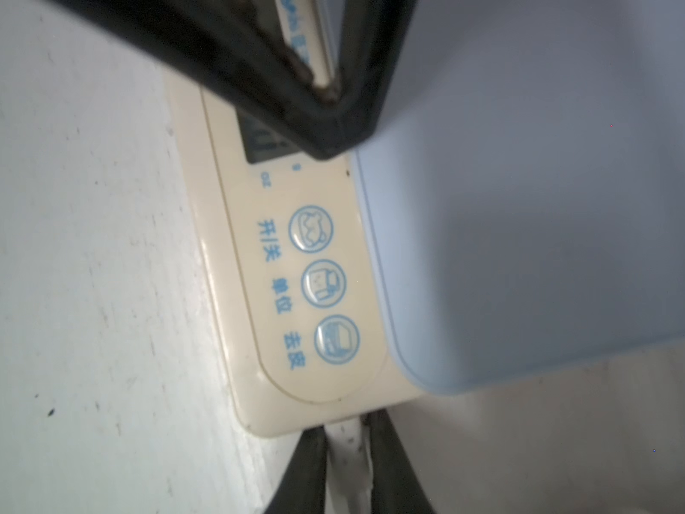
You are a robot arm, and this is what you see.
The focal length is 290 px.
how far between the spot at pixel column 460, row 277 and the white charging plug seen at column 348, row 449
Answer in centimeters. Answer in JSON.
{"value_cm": 6.6}
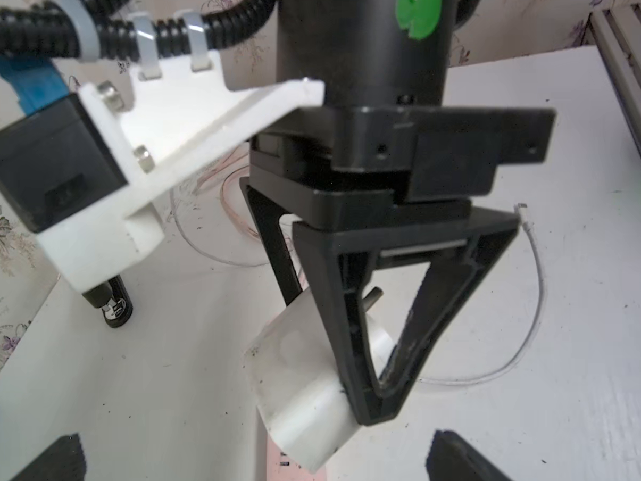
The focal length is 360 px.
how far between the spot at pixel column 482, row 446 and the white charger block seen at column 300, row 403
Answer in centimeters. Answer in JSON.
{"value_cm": 22.0}
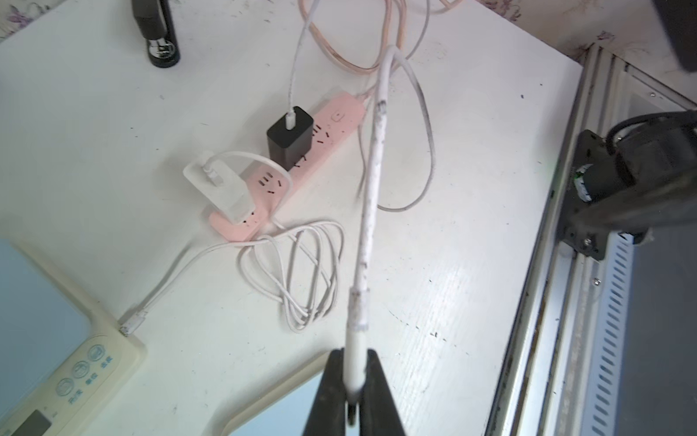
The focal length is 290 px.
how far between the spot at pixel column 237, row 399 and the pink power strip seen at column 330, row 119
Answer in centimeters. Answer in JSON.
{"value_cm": 30.3}
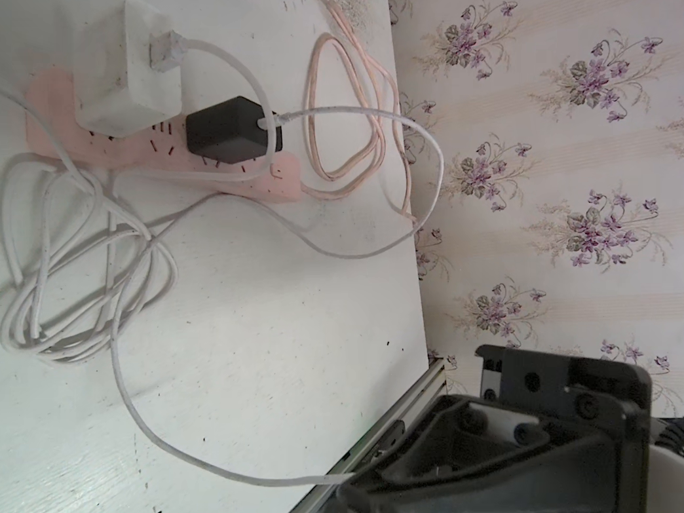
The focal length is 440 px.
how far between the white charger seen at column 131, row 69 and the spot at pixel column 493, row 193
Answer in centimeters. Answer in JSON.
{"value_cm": 65.4}
